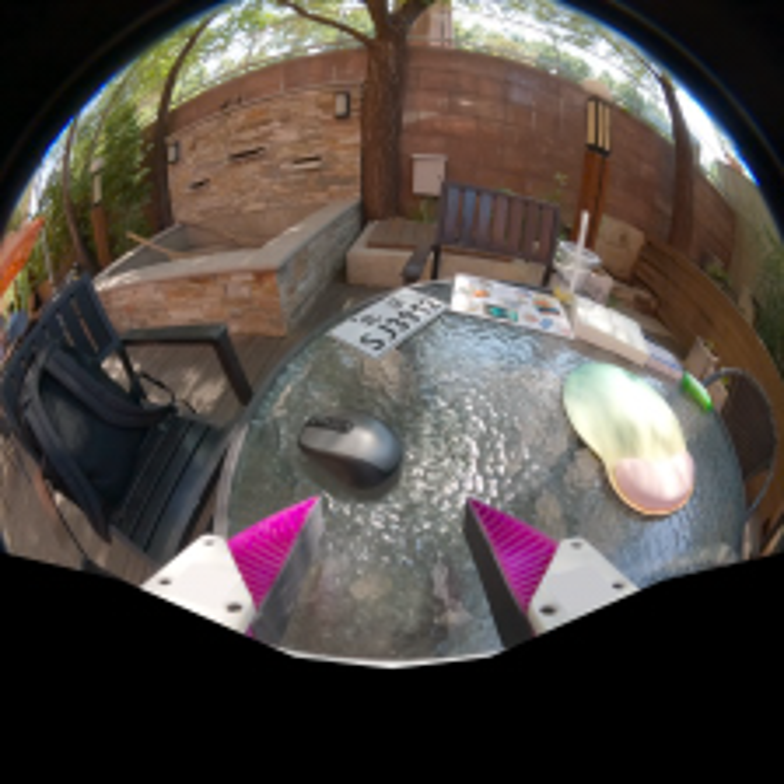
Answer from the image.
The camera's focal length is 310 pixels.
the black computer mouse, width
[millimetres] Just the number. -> 54
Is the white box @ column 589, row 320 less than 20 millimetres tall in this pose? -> no
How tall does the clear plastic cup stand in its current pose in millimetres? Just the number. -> 115
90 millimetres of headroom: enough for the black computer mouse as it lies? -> yes
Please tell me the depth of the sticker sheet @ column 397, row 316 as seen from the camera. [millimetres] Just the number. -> 428
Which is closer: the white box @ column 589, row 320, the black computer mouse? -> black computer mouse
